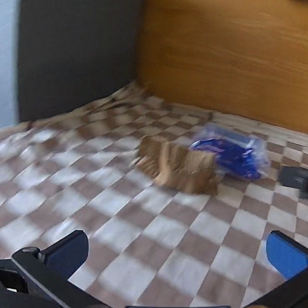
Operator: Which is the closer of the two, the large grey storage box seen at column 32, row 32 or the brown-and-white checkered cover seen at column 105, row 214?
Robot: the brown-and-white checkered cover
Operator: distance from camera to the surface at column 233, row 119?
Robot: 59.9 cm
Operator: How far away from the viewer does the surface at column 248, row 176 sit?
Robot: 39.1 cm
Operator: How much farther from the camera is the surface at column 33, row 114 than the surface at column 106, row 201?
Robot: 15.1 cm
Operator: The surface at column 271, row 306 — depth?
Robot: 5.7 cm
